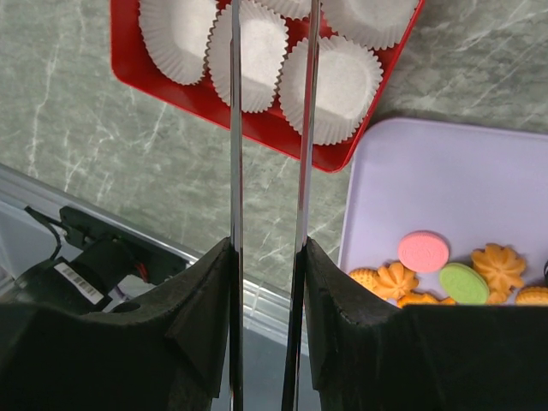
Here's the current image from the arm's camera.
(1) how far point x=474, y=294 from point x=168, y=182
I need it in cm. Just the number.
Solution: 33.3
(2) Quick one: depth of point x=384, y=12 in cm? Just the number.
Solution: 23.1
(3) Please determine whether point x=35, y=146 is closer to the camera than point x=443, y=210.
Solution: No
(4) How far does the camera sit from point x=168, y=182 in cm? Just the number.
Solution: 38.9
